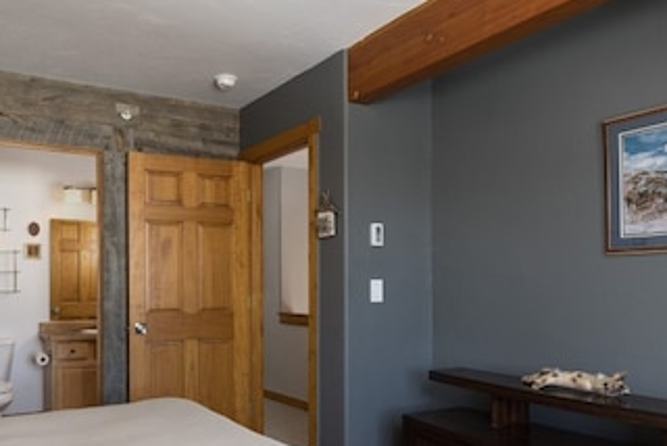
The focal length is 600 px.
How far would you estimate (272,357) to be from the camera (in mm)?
6546

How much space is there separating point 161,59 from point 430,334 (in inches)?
90.9

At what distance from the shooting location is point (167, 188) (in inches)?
162

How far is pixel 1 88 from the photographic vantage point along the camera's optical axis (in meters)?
3.62

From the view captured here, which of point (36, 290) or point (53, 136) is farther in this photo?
point (36, 290)

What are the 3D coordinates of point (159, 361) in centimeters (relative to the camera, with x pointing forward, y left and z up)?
(390, 119, -95)

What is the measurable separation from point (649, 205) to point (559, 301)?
2.01 feet

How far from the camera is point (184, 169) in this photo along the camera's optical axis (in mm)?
4172

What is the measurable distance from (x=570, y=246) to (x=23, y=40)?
3.04 metres

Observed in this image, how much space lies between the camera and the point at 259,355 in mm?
4264

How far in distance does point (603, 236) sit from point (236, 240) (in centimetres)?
239

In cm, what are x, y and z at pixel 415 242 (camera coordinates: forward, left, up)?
(375, -49, -14)

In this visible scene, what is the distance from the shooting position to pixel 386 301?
358cm

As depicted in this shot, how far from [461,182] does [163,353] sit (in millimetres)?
2215

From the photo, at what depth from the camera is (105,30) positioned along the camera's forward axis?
313 cm

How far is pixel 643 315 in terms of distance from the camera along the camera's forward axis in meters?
2.74

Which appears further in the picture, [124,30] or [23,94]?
[23,94]

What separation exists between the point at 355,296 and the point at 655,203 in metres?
1.50

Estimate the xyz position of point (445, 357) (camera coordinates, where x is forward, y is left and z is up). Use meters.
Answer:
(3.64, -0.66, -0.82)

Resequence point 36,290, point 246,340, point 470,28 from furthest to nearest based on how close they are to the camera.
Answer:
point 36,290 > point 246,340 > point 470,28

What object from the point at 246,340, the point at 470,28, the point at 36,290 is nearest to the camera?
the point at 470,28

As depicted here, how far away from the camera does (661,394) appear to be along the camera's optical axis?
2622 mm

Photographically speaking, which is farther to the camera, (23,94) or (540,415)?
(23,94)
